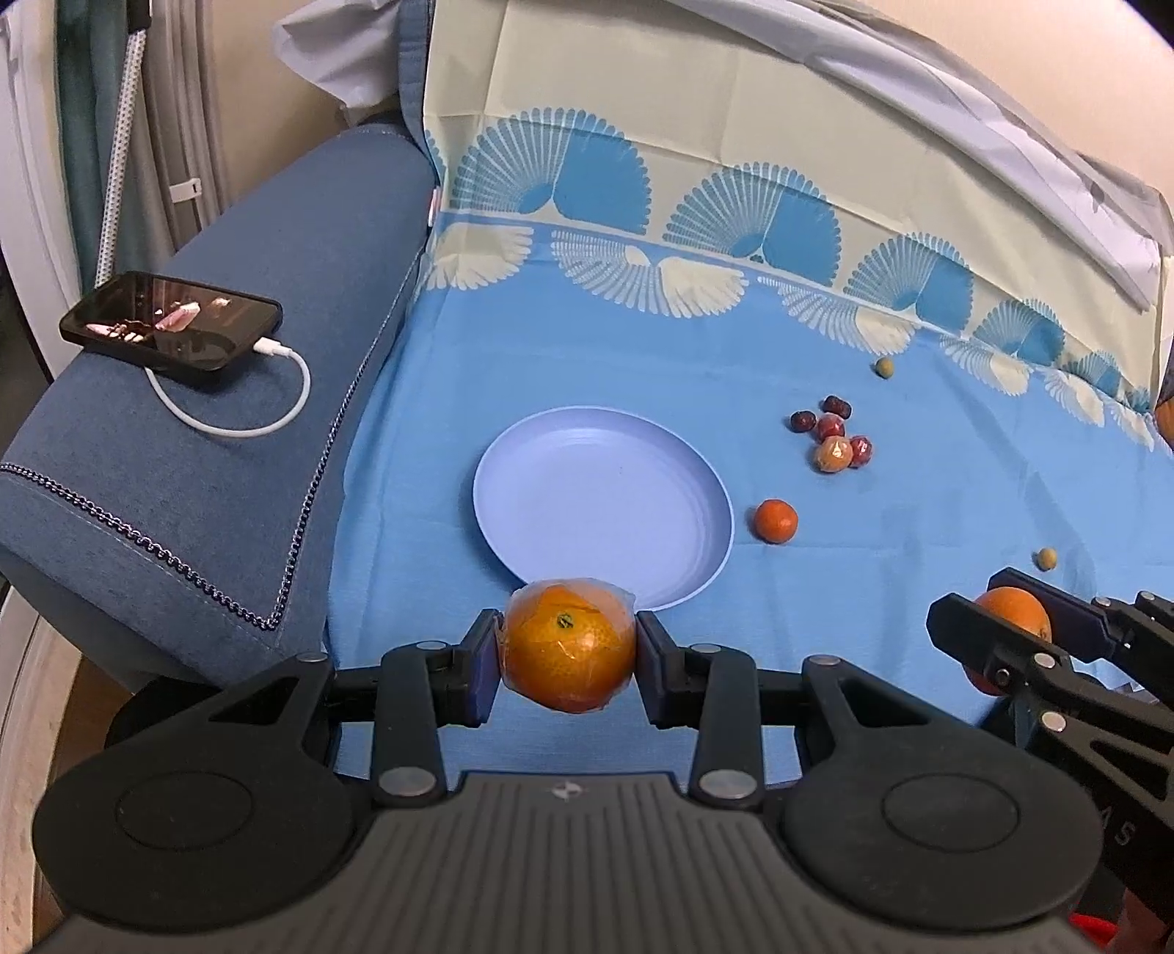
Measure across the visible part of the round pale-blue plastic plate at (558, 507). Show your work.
Real span: about 20.2 cm
Opposite edges: (475, 473), (734, 534)
Span in pixels = sqrt((734 - 475)^2 + (534 - 473)^2) = 266 px
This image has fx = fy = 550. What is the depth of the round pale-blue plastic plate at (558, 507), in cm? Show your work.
Distance from the camera = focal length * real span / span in pixels = 550 * 20.2 / 266 = 41.8 cm
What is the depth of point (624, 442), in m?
0.471
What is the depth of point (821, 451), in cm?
49.4
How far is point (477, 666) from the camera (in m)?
0.102
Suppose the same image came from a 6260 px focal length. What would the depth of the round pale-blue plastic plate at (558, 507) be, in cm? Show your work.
Distance from the camera = focal length * real span / span in pixels = 6260 * 20.2 / 266 = 475.4 cm
